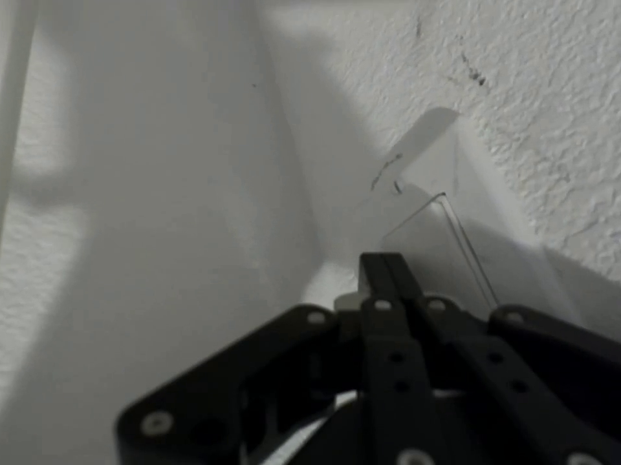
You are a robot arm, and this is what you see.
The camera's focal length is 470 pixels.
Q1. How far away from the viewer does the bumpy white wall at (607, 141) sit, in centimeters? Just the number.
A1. 13.7

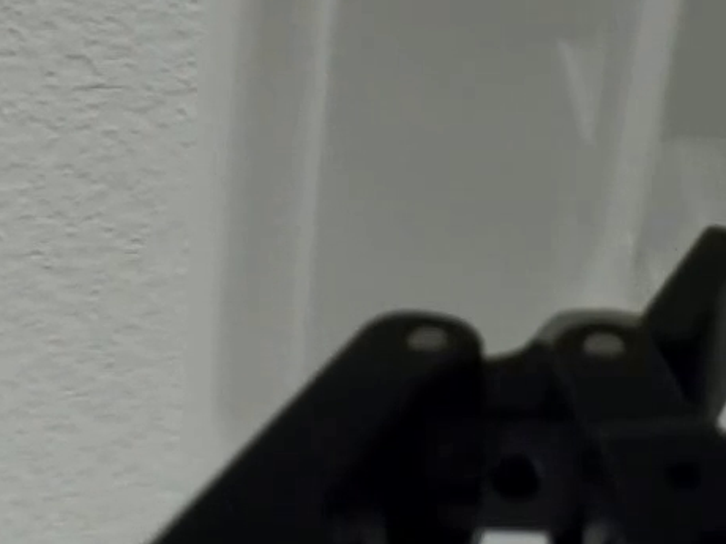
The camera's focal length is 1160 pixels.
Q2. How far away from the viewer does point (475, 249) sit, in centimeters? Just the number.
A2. 21.4

